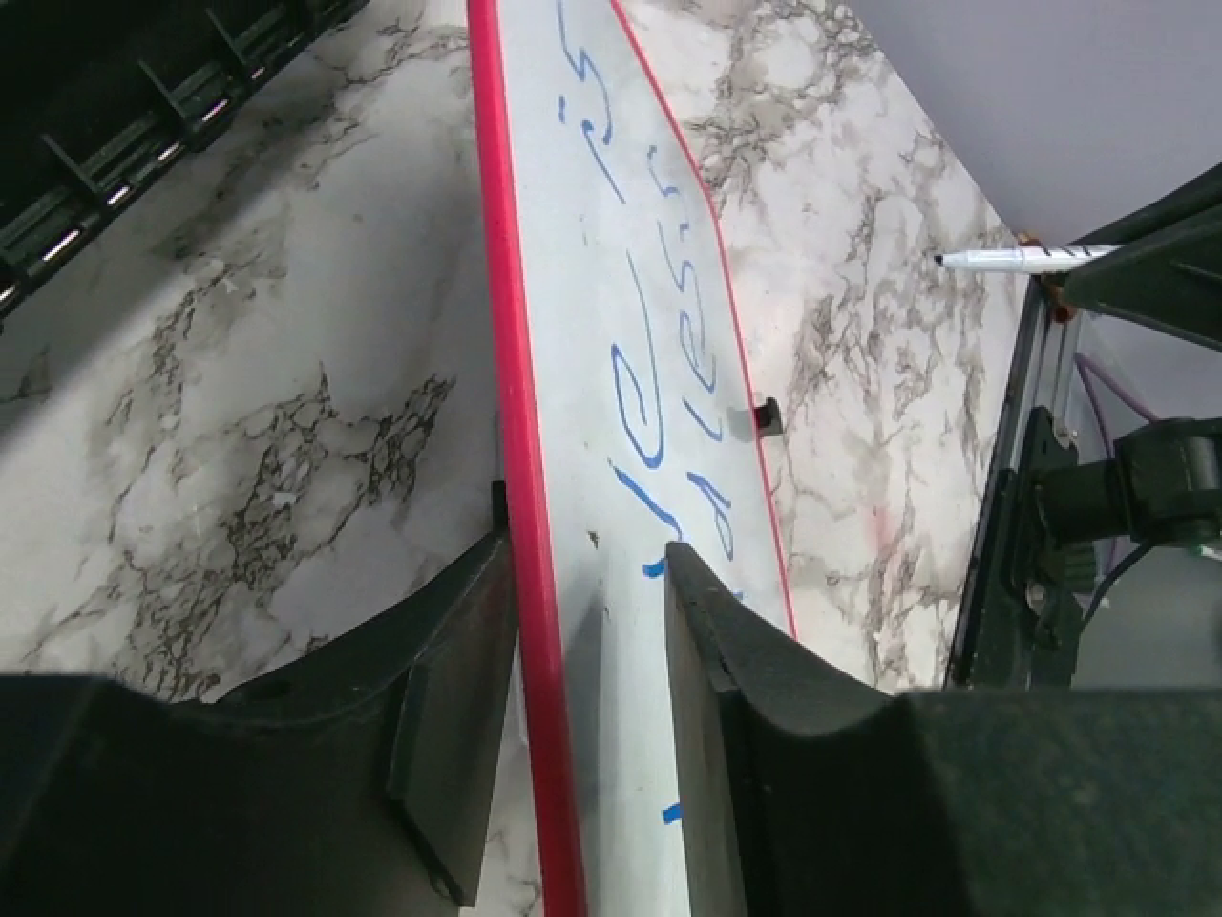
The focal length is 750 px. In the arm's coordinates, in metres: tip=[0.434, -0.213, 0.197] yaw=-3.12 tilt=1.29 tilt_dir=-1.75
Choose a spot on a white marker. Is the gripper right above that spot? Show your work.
White marker: pixel (1033, 258)
Where the gripper would land: (584, 561)
Gap right in the image ≈ 0.186 m
Gap up in the image ≈ 0.135 m
Image right, in the arm's axes = (cos(yaw), sin(yaw)) = (cos(-3.12), sin(-3.12)) = (-1.000, -0.022)
Image up, in the arm's axes = (-sin(yaw), cos(yaw)) = (0.022, -1.000)
Move = gap right * image right + gap up * image up = 0.186 * (-1.000, -0.022) + 0.135 * (0.022, -1.000) = (-0.183, -0.139) m
Target = tip + move = (0.434, -0.213) + (-0.183, -0.139) = (0.251, -0.352) m
Distance to move = sqrt((-0.183)^2 + (-0.139)^2) = 0.230 m
Lined up (within 0.02 m)? 0.230 >= 0.02, so no
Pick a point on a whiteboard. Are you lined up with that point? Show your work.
Whiteboard: pixel (634, 457)
Where the gripper would land: (584, 561)
Gap right in the image ≈ 0.033 m
Gap up in the image ≈ 0.037 m
Image right, in the arm's axes = (cos(yaw), sin(yaw)) = (cos(-3.12), sin(-3.12)) = (-1.000, -0.022)
Image up, in the arm's axes = (-sin(yaw), cos(yaw)) = (0.022, -1.000)
Move = gap right * image right + gap up * image up = 0.033 * (-1.000, -0.022) + 0.037 * (0.022, -1.000) = (-0.032, -0.038) m
Target = tip + move = (0.434, -0.213) + (-0.032, -0.038) = (0.402, -0.251) m
Distance to move = sqrt((-0.032)^2 + (-0.038)^2) = 0.050 m
Lined up (within 0.02 m)? 0.050 >= 0.02, so no
